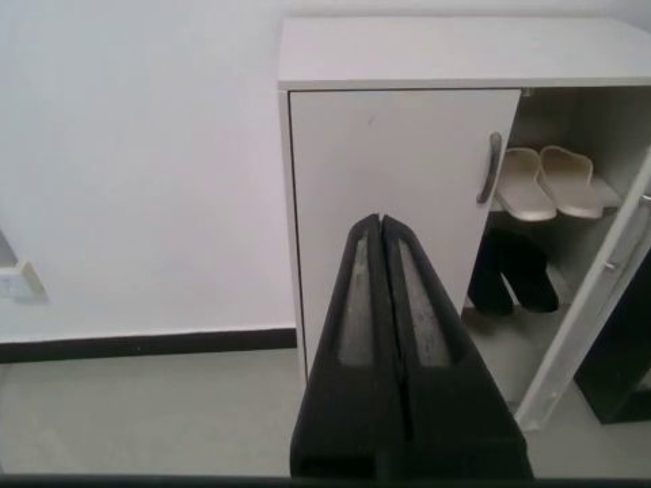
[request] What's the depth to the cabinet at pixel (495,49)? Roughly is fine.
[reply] roughly 49 centimetres
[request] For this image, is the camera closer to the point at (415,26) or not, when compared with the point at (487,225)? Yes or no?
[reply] yes
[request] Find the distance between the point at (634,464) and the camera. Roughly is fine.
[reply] roughly 86 centimetres
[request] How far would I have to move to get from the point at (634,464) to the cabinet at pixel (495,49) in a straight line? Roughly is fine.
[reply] roughly 87 centimetres
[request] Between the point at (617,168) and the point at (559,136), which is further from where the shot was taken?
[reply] the point at (559,136)
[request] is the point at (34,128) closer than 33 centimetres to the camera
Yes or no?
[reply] no
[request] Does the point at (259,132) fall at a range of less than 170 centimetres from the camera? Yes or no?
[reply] yes
